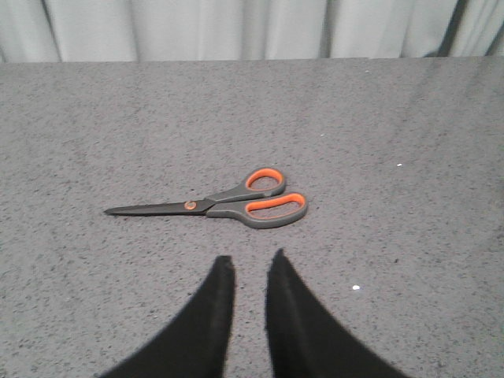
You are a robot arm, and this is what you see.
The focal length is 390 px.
Q: Is the gap between the fingertips and the scissors handle at 239,210 smaller than 10 centimeters?
A. No
B. Yes
A: A
